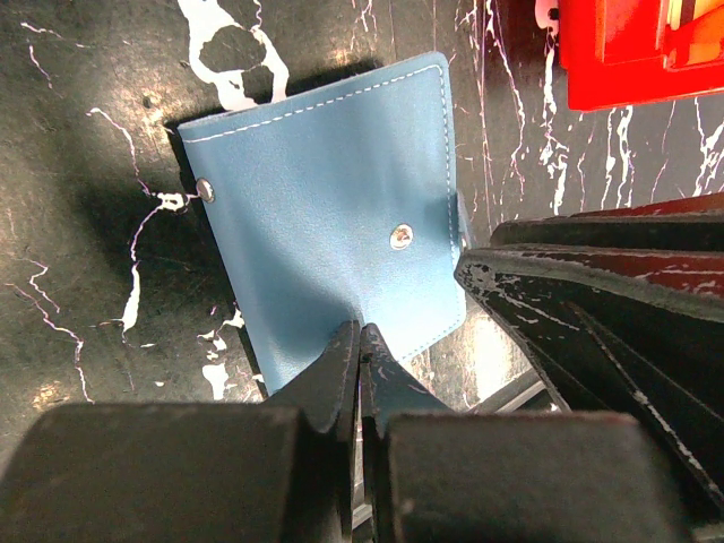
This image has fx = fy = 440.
How distant is the point at column 284, row 296 from the point at column 348, row 291 (centimetres)? Round it. Answer: Close to 2 centimetres.
distance from camera to the point at column 320, row 279 (centimetres)? Round it. Answer: Roughly 13 centimetres.
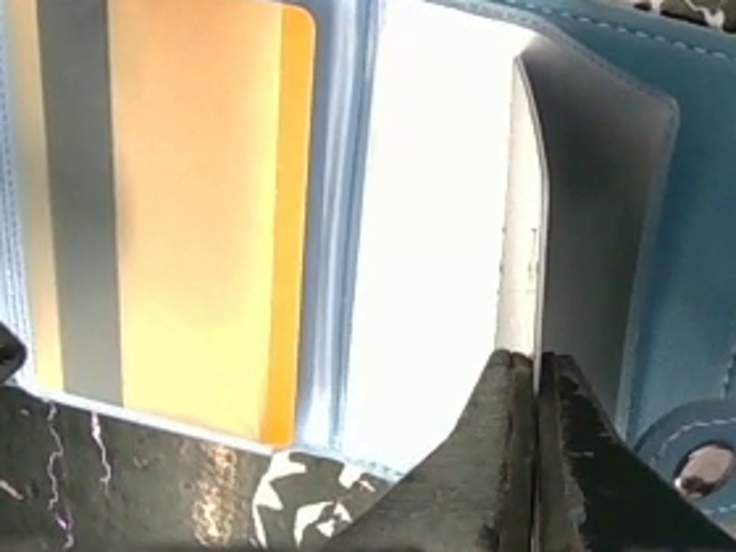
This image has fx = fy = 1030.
How distant is the point at column 327, row 406 from the point at column 153, row 282 (centimetres)? Round it. Answer: Close to 4 centimetres.
distance from camera to the point at column 705, row 279 (centimetres)? Round it. Answer: Roughly 15 centimetres.
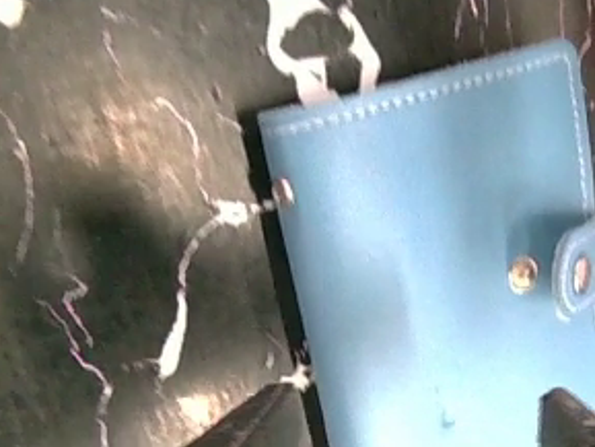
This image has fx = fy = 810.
How distant is the point at column 451, row 23 from the point at column 167, row 351 (centimetres)? Round it. Answer: Close to 10 centimetres.
distance from camera to the point at column 351, row 246 (centimetres)? Round it. Answer: Roughly 17 centimetres.
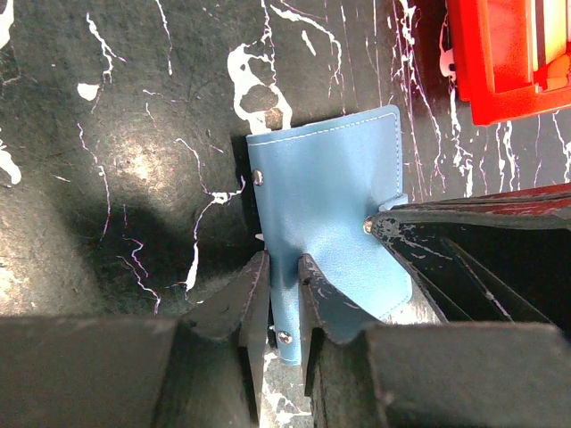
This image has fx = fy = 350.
How distant is the point at column 280, row 295 from the point at column 127, row 149 (centimetres)? Round it. Answer: Close to 8 centimetres.
distance from camera to the point at column 280, row 295 (centimetres)? Round it. Answer: Roughly 15 centimetres.
